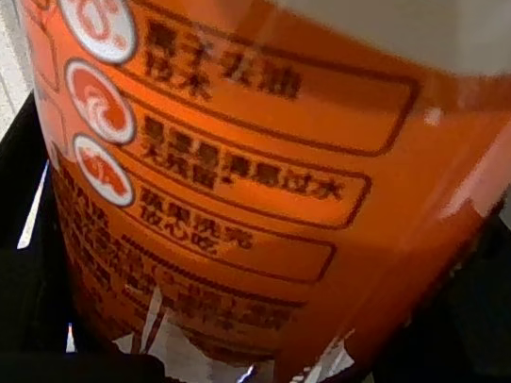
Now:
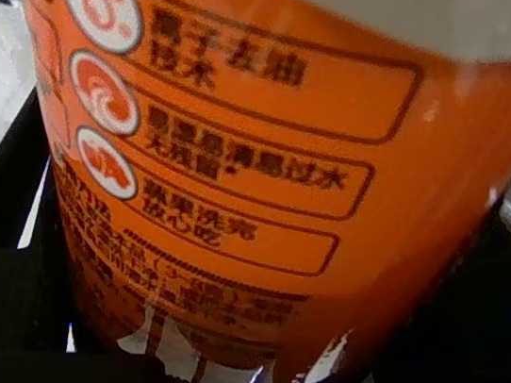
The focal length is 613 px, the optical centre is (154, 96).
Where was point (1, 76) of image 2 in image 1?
out of view
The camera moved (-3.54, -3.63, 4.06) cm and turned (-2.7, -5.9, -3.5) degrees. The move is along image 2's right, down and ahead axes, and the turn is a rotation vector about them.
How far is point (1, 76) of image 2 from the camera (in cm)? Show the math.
Same point in image 1: out of view, so can't triangulate
Depth ~ 57.5 cm
